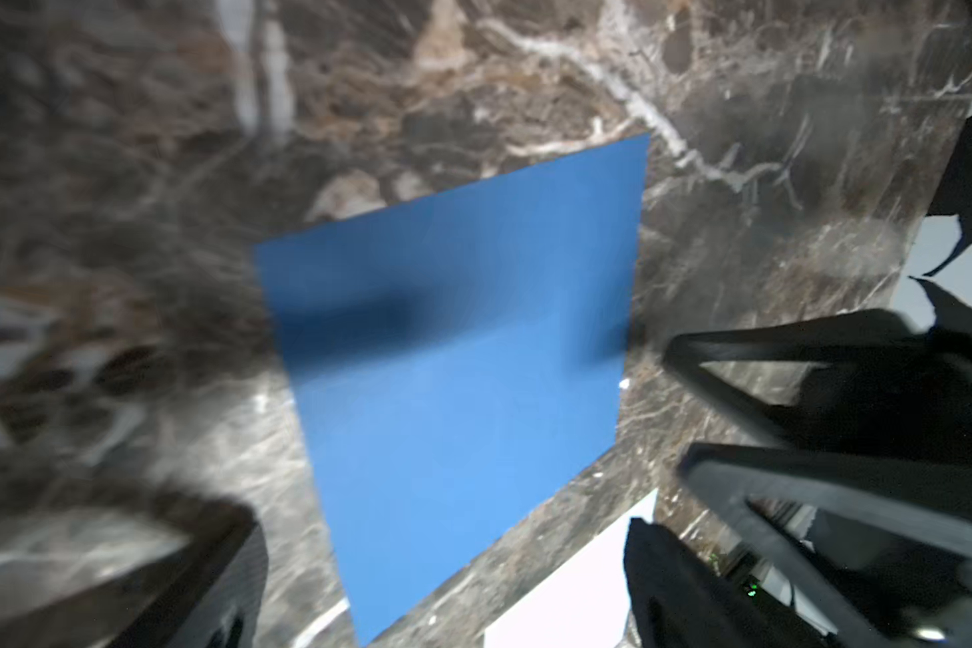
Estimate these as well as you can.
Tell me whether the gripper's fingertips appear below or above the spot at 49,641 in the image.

Above.

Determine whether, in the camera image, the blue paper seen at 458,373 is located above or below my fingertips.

Above.

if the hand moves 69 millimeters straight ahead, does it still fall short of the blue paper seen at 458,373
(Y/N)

N.

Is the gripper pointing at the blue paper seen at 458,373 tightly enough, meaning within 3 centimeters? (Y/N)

Y.

